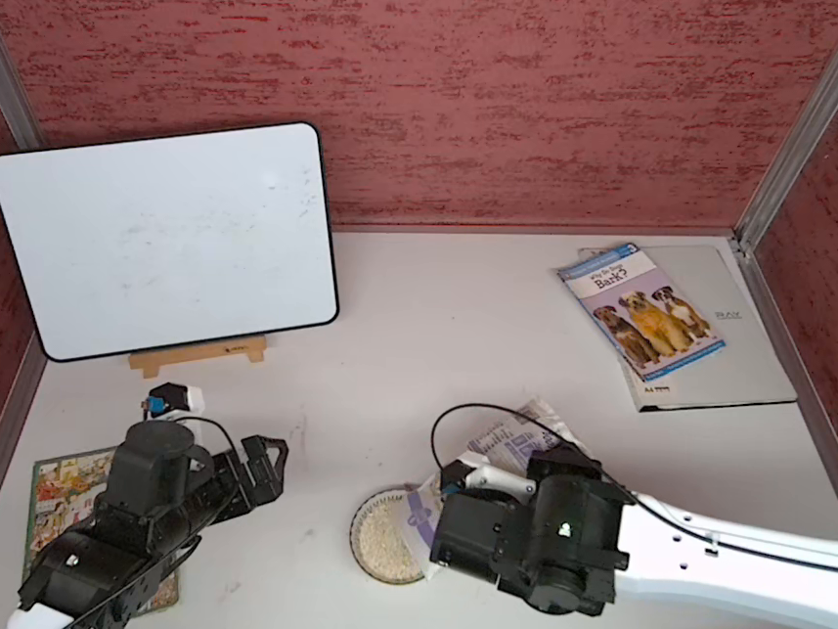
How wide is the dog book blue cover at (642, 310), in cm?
13.0
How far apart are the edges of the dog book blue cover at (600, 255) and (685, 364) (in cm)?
22.1
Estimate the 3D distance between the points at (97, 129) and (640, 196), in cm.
90.2
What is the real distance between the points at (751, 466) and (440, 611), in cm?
48.1
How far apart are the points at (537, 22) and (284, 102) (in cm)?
38.3
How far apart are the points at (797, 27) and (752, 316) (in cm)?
43.0
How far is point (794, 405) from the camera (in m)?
1.02
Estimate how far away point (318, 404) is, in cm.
101.4
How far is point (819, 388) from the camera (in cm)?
108.6
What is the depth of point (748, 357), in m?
1.08
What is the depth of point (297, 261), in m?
0.98
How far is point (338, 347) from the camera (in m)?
1.07
